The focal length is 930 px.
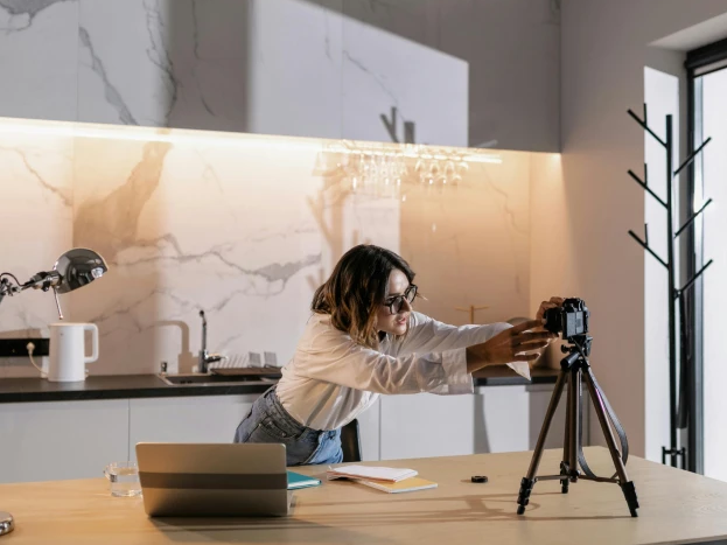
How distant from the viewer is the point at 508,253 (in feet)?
14.8

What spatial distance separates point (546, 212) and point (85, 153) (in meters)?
2.11

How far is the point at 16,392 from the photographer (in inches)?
128

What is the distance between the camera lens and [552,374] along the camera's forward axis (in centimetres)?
400

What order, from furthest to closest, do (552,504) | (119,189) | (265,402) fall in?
(119,189), (265,402), (552,504)

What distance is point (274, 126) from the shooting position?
3.75m

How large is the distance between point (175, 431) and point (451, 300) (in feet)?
5.07

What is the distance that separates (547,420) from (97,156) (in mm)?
2524

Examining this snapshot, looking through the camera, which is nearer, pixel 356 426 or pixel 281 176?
pixel 356 426

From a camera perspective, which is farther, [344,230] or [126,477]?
[344,230]

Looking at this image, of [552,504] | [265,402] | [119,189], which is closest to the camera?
[552,504]

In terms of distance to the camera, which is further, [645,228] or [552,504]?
[645,228]

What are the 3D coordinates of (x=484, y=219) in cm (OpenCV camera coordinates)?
(59, -25, 447)

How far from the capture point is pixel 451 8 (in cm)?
408

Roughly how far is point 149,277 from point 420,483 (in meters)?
2.07

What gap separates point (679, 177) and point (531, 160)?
972 mm

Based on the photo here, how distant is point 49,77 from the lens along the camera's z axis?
349 centimetres

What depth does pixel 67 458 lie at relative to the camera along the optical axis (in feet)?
10.8

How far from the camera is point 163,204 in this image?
156 inches

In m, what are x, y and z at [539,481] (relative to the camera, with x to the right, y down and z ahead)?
(0.44, 0.52, 2.29)

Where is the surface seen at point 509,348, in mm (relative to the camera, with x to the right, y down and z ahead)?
(329, 171, 2090)

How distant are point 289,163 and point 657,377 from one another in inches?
71.3

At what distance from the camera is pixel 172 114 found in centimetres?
363
